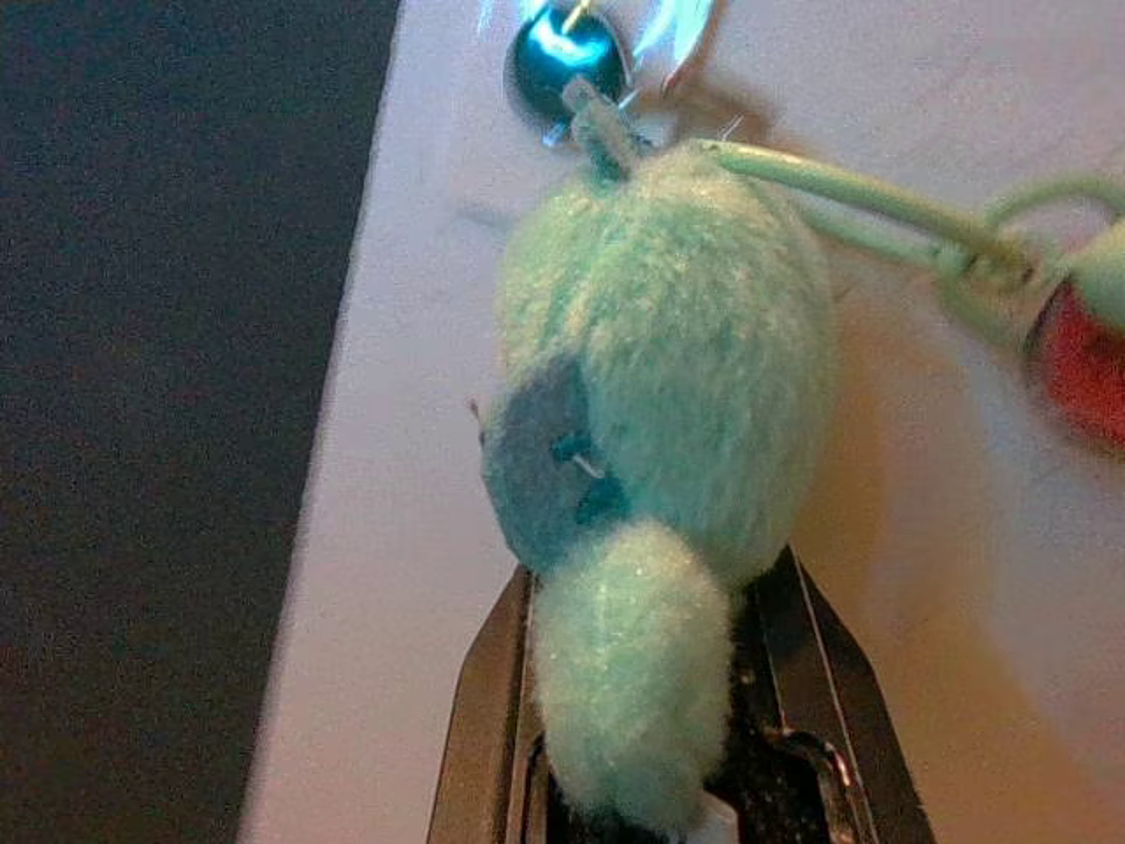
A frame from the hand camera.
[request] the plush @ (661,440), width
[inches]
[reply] 1.4 inches.
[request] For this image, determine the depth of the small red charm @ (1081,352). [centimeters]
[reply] 7.9 centimeters.
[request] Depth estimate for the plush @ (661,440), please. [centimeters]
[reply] 6.9 centimeters.
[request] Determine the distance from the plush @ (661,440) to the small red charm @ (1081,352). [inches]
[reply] 2.0 inches.
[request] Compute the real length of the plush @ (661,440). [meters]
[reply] 0.066 meters.
